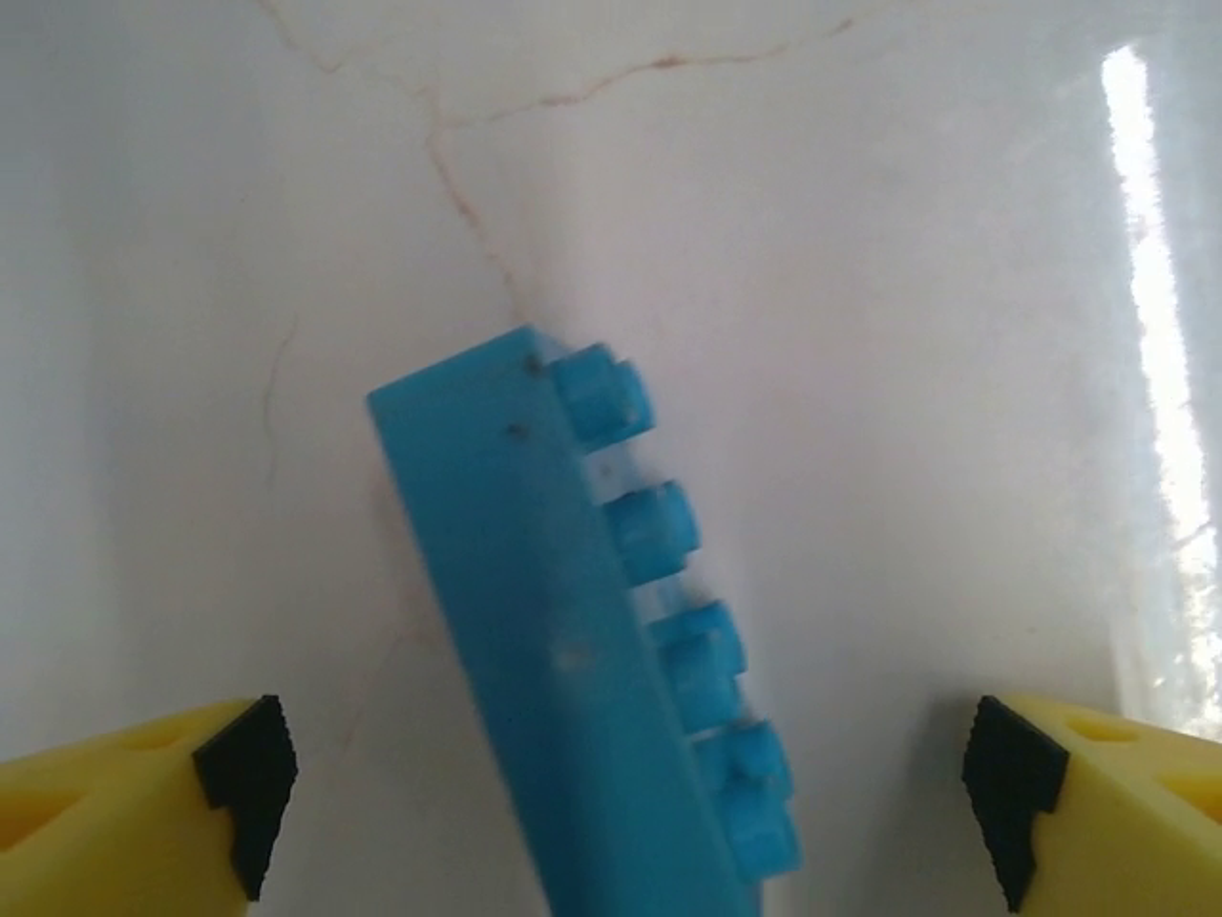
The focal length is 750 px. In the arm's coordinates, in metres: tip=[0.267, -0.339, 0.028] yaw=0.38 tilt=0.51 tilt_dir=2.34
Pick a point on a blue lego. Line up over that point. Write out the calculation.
Blue lego: at (554, 631)
Going straight down, the gripper lands at: (624, 737)
Offset right in the image ≈ -0.003 m
Offset up in the image ≈ 0.016 m
Image right, in the arm's axes = (cos(yaw), sin(yaw)) = (cos(0.38), sin(0.38)) = (0.929, 0.371)
Image up, in the arm's axes = (-sin(yaw), cos(yaw)) = (-0.371, 0.929)
Move = offset right × image right + offset up × image up = -0.003 × (0.929, 0.371) + 0.016 × (-0.371, 0.929) = (-0.009, 0.014) m
Target = tip + move = (0.267, -0.339) + (-0.009, 0.014) = (0.258, -0.325) m
Distance to move = √((-0.009)² + 0.014²) = 0.017 m
Lined up already (within 0.02 m)? 0.017 < 0.02, so yes
